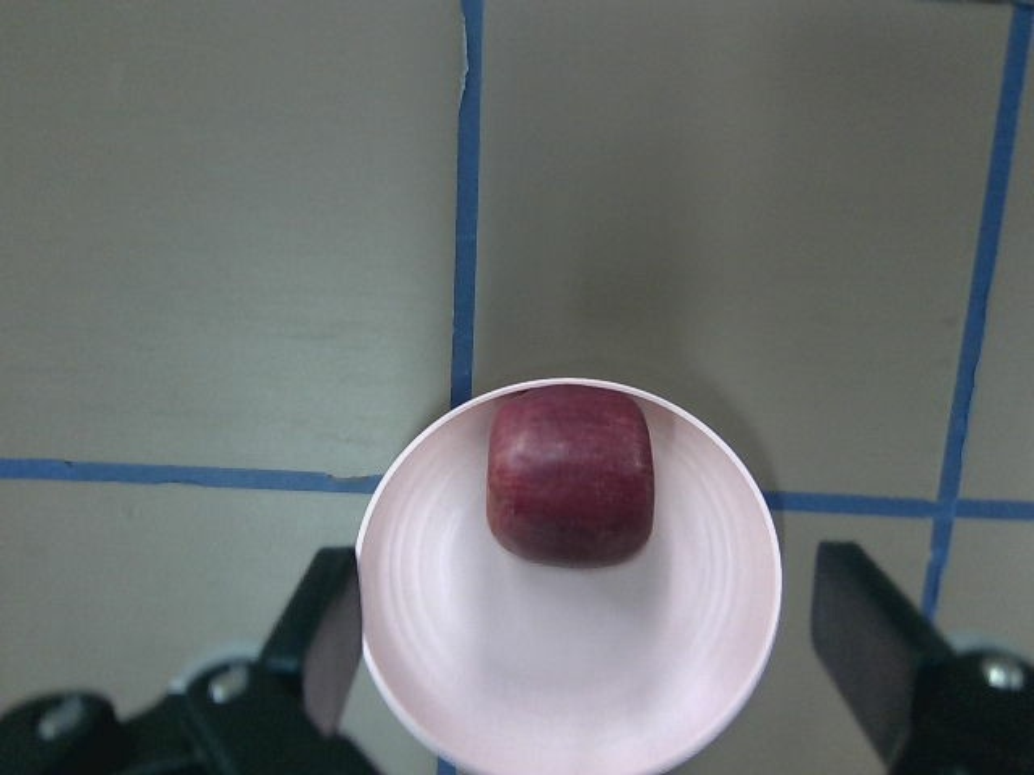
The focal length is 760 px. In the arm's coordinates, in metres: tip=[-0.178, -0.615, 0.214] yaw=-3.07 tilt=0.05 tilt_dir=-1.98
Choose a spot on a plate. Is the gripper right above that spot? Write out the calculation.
Plate: pixel (519, 666)
Going straight down, the gripper lands at: (559, 429)
Gap right in the image: about -0.018 m
Gap up in the image: about -0.137 m
Image right, in the arm's axes = (cos(yaw), sin(yaw)) = (cos(-3.07), sin(-3.07)) = (-0.997, -0.072)
Image up, in the arm's axes = (-sin(yaw), cos(yaw)) = (0.072, -0.997)
Move = gap right * image right + gap up * image up = -0.018 * (-0.997, -0.072) + (-0.137) * (0.072, -0.997) = (0.008, 0.138) m
New position = tip + move = (-0.178, -0.615) + (0.008, 0.138) = (-0.170, -0.477) m
Length of the move = sqrt(0.008^2 + 0.138^2) = 0.138 m
Lined up (within 0.02 m)? 0.138 >= 0.02, so no
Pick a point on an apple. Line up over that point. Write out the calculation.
Apple: pixel (569, 444)
Going straight down, the gripper lands at: (559, 429)
Gap right in the image: about 0.004 m
Gap up in the image: about -0.006 m
Image right, in the arm's axes = (cos(yaw), sin(yaw)) = (cos(-3.07), sin(-3.07)) = (-0.997, -0.072)
Image up, in the arm's axes = (-sin(yaw), cos(yaw)) = (0.072, -0.997)
Move = gap right * image right + gap up * image up = 0.004 * (-0.997, -0.072) + (-0.006) * (0.072, -0.997) = (-0.004, 0.006) m
New position = tip + move = (-0.178, -0.615) + (-0.004, 0.006) = (-0.182, -0.609) m
Length of the move = sqrt((-0.004)^2 + 0.006^2) = 0.007 m
Already lined up (within 0.02 m)? 0.007 < 0.02, so yes
